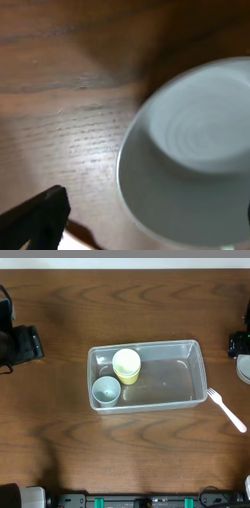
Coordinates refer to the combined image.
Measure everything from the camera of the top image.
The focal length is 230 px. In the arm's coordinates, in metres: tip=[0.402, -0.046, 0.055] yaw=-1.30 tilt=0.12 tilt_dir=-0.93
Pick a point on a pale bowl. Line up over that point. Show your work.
Pale bowl: at (227, 147)
Where the gripper would land: (145, 139)
Offset right in the image: about 0.060 m
Offset up in the image: about -0.008 m
Image right, in the arm's axes = (cos(yaw), sin(yaw)) = (cos(-1.30), sin(-1.30)) = (0.267, -0.964)
Image up, in the arm's axes = (-sin(yaw), cos(yaw)) = (0.964, 0.267)
Move = offset right * image right + offset up * image up = 0.060 * (0.267, -0.964) + (-0.008) * (0.964, 0.267) = (0.008, -0.060) m
New position = tip + move = (0.402, -0.046) + (0.008, -0.060) = (0.410, -0.106) m
Length of the move = sqrt(0.008^2 + (-0.060)^2) = 0.061 m
Lined up already (within 0.02 m)? 0.061 >= 0.02, so no
